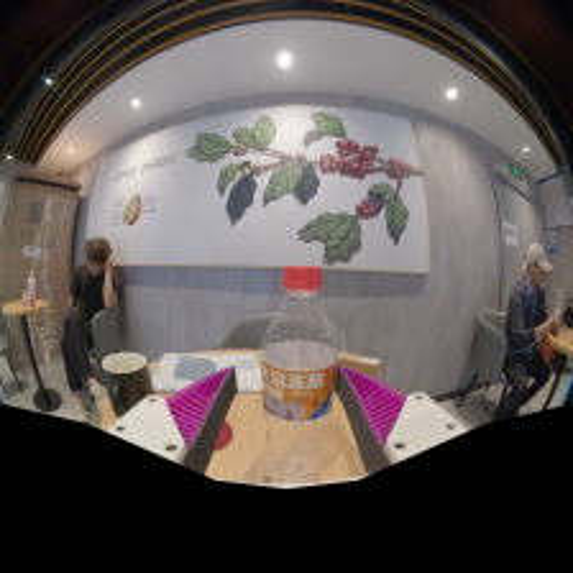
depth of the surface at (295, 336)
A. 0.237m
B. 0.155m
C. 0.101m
B.
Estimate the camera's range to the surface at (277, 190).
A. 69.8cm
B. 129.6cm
B.
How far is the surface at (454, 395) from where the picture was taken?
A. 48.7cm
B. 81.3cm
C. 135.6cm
C.
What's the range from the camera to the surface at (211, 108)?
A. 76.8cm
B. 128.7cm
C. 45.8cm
B.
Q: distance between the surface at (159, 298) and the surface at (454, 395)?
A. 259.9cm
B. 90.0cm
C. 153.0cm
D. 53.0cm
A.
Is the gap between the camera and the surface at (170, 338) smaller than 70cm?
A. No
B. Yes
A.
